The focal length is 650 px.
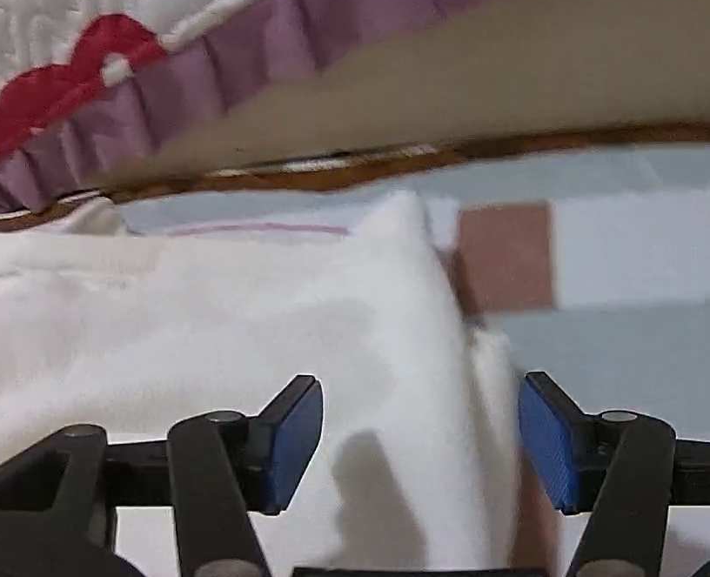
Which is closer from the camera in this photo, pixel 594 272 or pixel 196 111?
pixel 594 272

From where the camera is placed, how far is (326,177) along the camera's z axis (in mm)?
350

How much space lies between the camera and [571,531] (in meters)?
0.174

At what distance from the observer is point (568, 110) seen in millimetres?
302

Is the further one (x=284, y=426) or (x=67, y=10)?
(x=67, y=10)

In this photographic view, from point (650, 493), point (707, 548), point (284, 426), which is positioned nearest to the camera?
point (650, 493)

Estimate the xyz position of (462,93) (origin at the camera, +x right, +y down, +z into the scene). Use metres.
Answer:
(0.052, -0.096, 0.305)

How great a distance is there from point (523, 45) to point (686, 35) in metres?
0.078

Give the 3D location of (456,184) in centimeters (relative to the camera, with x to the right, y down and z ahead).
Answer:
(5.0, -5.2, 31.8)

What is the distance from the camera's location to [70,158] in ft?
1.280

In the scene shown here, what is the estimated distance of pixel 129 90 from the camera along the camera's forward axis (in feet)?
1.118

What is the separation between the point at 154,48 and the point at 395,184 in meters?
0.149

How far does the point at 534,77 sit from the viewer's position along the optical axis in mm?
290

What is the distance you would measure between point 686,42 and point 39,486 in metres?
0.298

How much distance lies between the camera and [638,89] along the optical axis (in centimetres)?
28.3

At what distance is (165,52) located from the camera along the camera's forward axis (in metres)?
0.318

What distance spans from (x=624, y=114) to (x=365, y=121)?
0.439 ft
